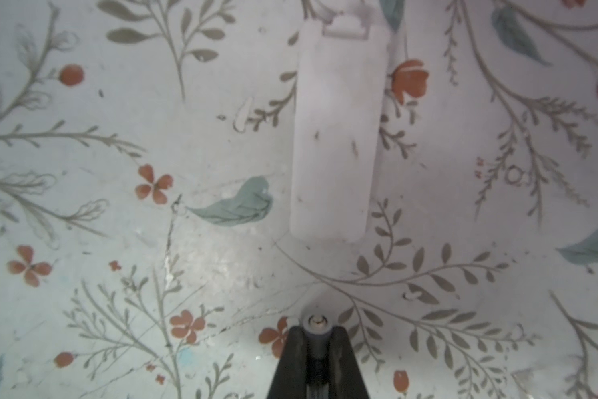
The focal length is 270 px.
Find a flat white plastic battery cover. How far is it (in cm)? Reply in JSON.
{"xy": [336, 134], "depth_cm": 7.9}
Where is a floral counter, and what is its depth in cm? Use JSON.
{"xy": [61, 204], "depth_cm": 9.0}
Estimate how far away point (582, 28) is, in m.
0.080
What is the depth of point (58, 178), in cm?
8.9
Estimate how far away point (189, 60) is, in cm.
8.2
